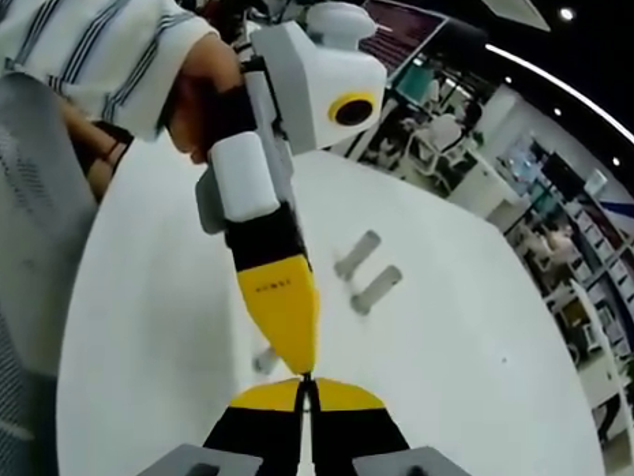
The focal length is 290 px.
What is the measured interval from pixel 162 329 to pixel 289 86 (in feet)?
0.62

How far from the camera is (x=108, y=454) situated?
10.5 centimetres

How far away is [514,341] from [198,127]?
62.2 cm

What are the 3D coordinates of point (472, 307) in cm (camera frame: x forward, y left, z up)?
(45.0, -27.7, -11.9)

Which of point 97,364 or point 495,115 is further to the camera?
point 495,115

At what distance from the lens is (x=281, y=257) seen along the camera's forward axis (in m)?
0.10

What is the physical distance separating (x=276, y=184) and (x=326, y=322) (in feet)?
0.67

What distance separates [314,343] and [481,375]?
369 mm

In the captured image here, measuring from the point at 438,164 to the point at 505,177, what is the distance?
1528mm

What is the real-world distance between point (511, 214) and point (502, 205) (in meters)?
0.20

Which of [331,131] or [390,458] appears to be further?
[331,131]

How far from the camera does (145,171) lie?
29.5cm

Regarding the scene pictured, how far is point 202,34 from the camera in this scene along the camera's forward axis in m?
0.12

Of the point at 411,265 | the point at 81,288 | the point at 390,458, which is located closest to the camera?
the point at 390,458

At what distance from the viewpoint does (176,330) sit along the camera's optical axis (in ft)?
0.64

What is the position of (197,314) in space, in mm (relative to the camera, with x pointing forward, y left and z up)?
(215, 97, -62)

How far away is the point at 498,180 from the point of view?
9.370ft

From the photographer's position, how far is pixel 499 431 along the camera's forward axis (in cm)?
27.1

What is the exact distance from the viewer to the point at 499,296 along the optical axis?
1.812 feet

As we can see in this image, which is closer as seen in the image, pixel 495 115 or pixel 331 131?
pixel 331 131

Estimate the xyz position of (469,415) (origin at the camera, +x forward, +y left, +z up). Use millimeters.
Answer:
(272, -194, -215)

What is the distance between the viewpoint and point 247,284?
0.10 meters

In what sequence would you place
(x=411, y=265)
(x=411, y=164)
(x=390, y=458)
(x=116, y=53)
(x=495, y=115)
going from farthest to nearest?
1. (x=495, y=115)
2. (x=411, y=164)
3. (x=411, y=265)
4. (x=116, y=53)
5. (x=390, y=458)
